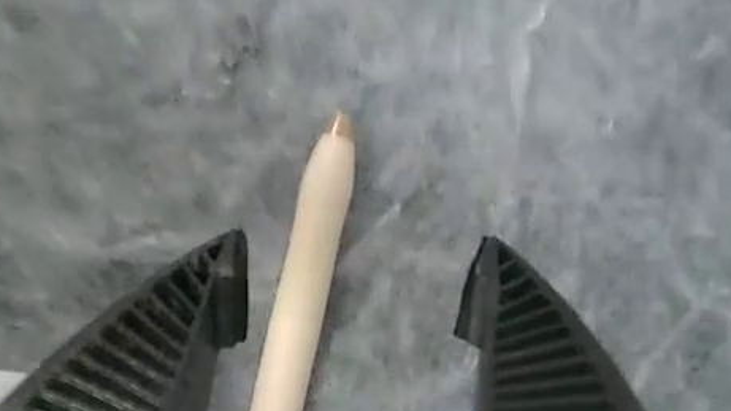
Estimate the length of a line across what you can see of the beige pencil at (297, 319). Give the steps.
Physical span ≈ 1.1 cm
Edge pixels: (271, 313), (322, 325)
Apparent span = sqrt((322 - 271)^2 + (325 - 313)^2) = 52 px
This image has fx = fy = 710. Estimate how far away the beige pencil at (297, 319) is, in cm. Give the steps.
Distance = focal length * physical span / apparent span = 710 * 1.1 / 52 = 15.0 cm
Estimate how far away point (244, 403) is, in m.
0.16
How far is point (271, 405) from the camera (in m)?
0.15
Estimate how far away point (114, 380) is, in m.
0.09
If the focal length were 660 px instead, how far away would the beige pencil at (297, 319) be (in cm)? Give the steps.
Distance = focal length * physical span / apparent span = 660 * 1.1 / 52 = 14.0 cm
